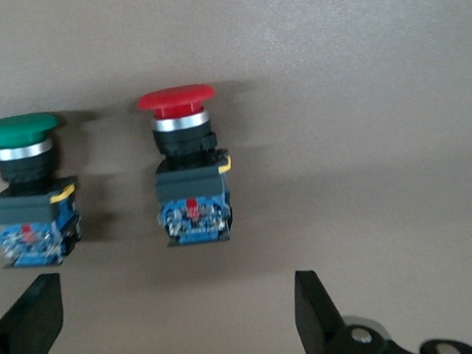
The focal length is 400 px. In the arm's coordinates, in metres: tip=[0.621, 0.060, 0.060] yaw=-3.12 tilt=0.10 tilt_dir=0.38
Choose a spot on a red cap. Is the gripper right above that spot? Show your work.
Red cap: pixel (180, 102)
Going straight down, the gripper lands at: (190, 240)
Offset right in the picture ~ -0.003 m
Offset up in the picture ~ 0.070 m
Picture right, in the arm's axes = (cos(yaw), sin(yaw)) = (cos(-3.12), sin(-3.12)) = (-1.000, -0.022)
Picture up, in the arm's axes = (-sin(yaw), cos(yaw)) = (0.022, -1.000)
Move = offset right * picture right + offset up * picture up = -0.003 * (-1.000, -0.022) + 0.070 * (0.022, -1.000) = (0.005, -0.070) m
Goal = tip + move = (0.621, 0.060) + (0.005, -0.070) = (0.626, -0.010) m
Length of the move = sqrt(0.005**2 + (-0.070)**2) = 0.070 m
Lined up (within 0.02 m)? 0.070 >= 0.02, so no
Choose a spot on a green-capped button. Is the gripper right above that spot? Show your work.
Green-capped button: pixel (23, 130)
Going straight down, the gripper lands at: (190, 240)
Offset right in the picture ~ -0.082 m
Offset up in the picture ~ 0.057 m
Picture right, in the arm's axes = (cos(yaw), sin(yaw)) = (cos(-3.12), sin(-3.12)) = (-1.000, -0.022)
Picture up, in the arm's axes = (-sin(yaw), cos(yaw)) = (0.022, -1.000)
Move = offset right * picture right + offset up * picture up = -0.082 * (-1.000, -0.022) + 0.057 * (0.022, -1.000) = (0.083, -0.055) m
Goal = tip + move = (0.621, 0.060) + (0.083, -0.055) = (0.704, 0.005) m
Length of the move = sqrt(0.083**2 + (-0.055)**2) = 0.100 m
Lined up (within 0.02 m)? 0.100 >= 0.02, so no
